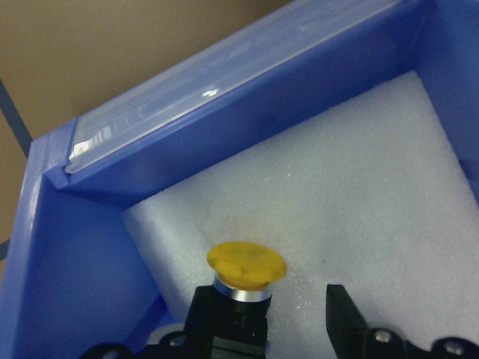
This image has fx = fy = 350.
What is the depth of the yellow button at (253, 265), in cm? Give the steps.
Real span ≈ 3.6 cm
Endpoints: (211, 265), (286, 265)
Span in pixels = 286 − 211 = 75 px
Distance from the camera = focal length × real span / span in pixels = 350 × 3.6 / 75 = 16.8 cm
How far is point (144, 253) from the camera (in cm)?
19.3
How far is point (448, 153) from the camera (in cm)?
17.5
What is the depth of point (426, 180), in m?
0.18
